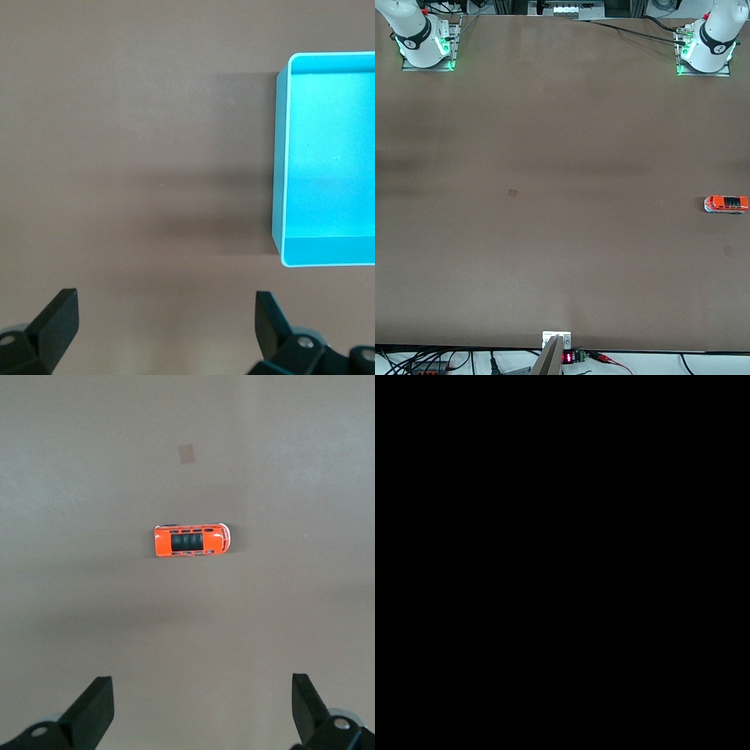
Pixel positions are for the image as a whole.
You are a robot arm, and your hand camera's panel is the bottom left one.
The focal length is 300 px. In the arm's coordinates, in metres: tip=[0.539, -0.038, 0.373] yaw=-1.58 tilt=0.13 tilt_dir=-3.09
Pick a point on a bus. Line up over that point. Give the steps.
Bus: at (191, 540)
Where the gripper would land: (215, 554)
Error right in the picture ≈ -0.036 m
Error up in the picture ≈ 0.034 m
Picture right, in the arm's axes = (cos(yaw), sin(yaw)) = (cos(-1.58), sin(-1.58)) = (-0.009, -1.000)
Picture up, in the arm's axes = (-sin(yaw), cos(yaw)) = (1.000, -0.009)
Move = error right × picture right + error up × picture up = -0.036 × (-0.009, -1.000) + 0.034 × (1.000, -0.009) = (0.034, 0.036) m
Goal = tip + move = (0.539, -0.038) + (0.034, 0.036) = (0.573, -0.002) m
Distance to move = √(0.034² + 0.036²) = 0.050 m
Already lined up (within 0.02 m)? 0.050 ≥ 0.02, so no
